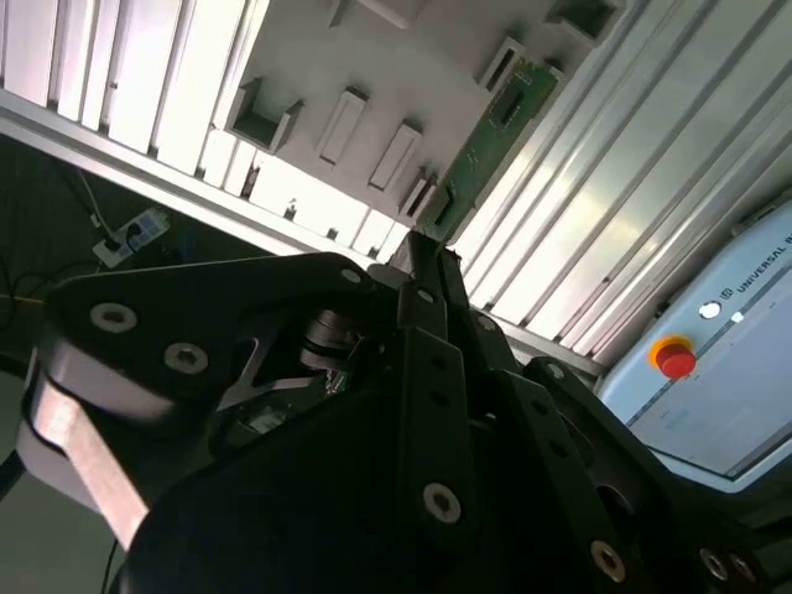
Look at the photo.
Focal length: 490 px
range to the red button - 0.410 metres.
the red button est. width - 0.032 metres.
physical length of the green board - 0.062 metres.
